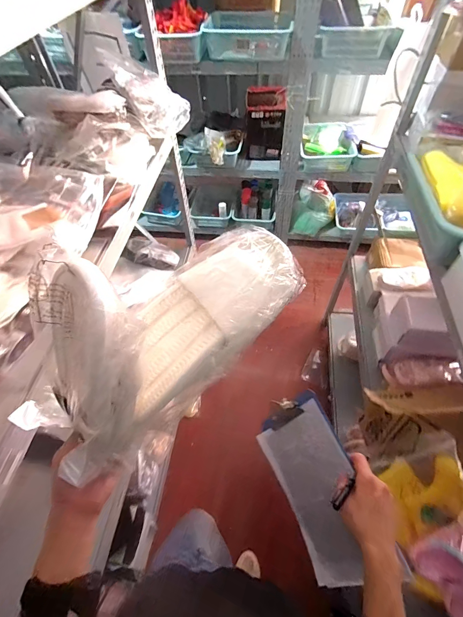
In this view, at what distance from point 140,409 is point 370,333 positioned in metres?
0.958

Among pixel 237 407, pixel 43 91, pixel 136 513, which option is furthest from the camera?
pixel 237 407

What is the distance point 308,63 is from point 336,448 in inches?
60.36

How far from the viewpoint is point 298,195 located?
1.893 meters

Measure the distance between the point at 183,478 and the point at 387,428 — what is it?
980 millimetres

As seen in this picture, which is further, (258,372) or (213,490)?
(258,372)

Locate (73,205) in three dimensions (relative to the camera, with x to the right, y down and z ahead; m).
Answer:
(-0.349, -0.227, 0.665)

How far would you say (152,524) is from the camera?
1.111 meters

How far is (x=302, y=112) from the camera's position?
56.94 inches

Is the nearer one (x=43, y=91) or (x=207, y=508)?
(x=43, y=91)

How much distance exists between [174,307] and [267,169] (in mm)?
1612

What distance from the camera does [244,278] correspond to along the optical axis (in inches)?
13.28

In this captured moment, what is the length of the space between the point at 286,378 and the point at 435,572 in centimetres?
94.5

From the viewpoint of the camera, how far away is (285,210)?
1900 mm

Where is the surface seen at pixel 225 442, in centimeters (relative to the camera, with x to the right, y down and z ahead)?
(-2.8, 64.9, 143.4)

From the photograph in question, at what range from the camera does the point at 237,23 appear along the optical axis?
1360mm

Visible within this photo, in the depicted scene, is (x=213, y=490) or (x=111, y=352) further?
(x=213, y=490)

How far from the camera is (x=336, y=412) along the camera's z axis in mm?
1349

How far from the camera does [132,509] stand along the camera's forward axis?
3.443 feet

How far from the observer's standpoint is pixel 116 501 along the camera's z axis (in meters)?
0.820

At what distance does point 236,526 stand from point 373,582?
1.009m

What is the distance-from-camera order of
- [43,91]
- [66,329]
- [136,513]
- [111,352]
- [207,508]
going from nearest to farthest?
[111,352] < [66,329] < [43,91] < [136,513] < [207,508]

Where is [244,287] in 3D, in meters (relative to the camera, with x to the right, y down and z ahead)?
(0.014, -0.023, 0.333)
